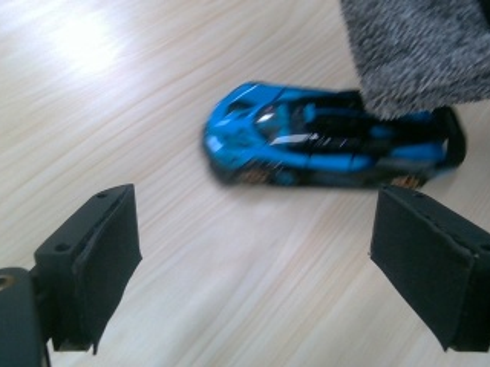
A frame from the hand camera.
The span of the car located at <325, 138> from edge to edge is 0.06 meters.
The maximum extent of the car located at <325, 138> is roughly 0.15 meters.
